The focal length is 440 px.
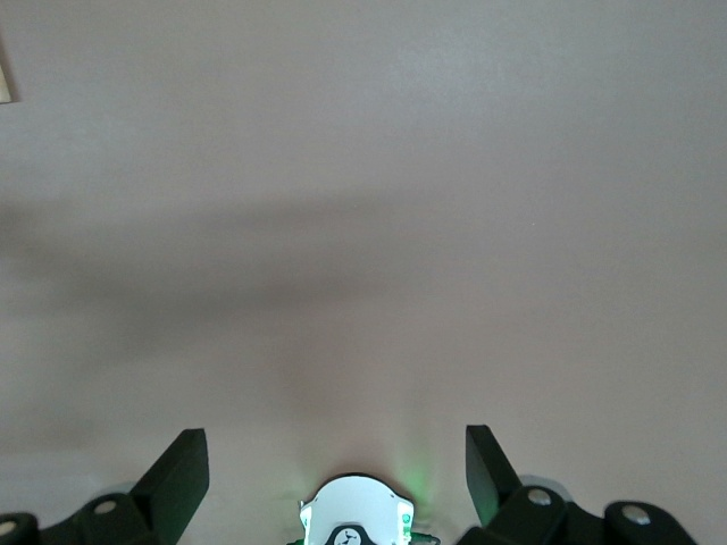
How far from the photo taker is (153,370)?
2.178 ft

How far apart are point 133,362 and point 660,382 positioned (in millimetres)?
784

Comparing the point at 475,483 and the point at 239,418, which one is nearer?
the point at 475,483

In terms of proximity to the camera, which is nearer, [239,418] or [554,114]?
[554,114]

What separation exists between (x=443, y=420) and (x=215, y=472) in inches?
15.20

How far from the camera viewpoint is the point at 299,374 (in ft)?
2.153

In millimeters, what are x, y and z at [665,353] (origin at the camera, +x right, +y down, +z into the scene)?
(427, 114, 623)

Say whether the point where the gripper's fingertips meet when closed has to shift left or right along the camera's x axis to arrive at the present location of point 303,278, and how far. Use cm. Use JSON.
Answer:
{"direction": "left", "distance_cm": 7.5}

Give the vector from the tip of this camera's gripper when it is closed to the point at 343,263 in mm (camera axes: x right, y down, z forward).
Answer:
(-20, -74, 435)

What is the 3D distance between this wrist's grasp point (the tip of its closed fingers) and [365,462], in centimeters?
59.3

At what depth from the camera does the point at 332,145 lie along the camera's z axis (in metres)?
0.549

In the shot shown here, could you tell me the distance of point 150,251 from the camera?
0.603 m

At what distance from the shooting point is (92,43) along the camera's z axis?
521 millimetres

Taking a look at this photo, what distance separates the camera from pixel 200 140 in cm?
55.3

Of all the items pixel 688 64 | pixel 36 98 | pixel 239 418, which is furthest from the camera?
pixel 239 418

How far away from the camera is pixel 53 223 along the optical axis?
59.4 centimetres

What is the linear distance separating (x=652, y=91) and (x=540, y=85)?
5.24 inches

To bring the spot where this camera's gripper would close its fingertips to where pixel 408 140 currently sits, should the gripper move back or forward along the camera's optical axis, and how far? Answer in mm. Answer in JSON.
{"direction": "forward", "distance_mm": 380}

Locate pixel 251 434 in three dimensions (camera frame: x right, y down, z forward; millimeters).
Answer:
(-182, 254, 695)

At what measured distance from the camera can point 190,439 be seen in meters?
0.140

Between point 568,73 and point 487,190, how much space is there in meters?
0.161

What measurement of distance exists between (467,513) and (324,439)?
0.908 ft

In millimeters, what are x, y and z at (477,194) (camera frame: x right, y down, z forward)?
(142, -102, 562)

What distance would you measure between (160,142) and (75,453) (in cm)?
54.0

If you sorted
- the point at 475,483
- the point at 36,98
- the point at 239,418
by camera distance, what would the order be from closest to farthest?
the point at 475,483 < the point at 36,98 < the point at 239,418

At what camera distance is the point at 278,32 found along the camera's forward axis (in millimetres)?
510

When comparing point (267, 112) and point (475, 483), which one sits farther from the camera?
point (267, 112)
